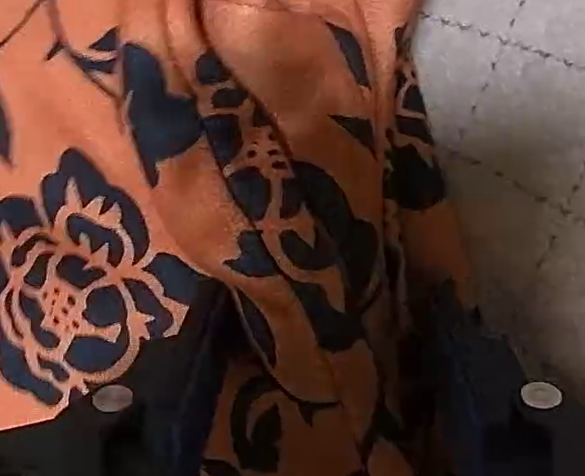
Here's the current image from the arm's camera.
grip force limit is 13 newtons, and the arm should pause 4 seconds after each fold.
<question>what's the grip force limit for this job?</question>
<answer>the grip force limit is 13 newtons.</answer>
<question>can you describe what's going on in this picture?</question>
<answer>a rumpled piece of orange fabric with a dark floral print fills most of the view. two dark gripper jaws reach in from the bottom, right up against the cloth. there's a pale, stitched fabric surface showing on the right.</answer>
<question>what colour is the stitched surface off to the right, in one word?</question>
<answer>grey</answer>
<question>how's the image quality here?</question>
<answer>it's a bit soft and grainy, with the area between the jaws looking quite dark.</answer>
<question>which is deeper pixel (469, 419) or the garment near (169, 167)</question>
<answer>The garment near (169, 167)</answer>
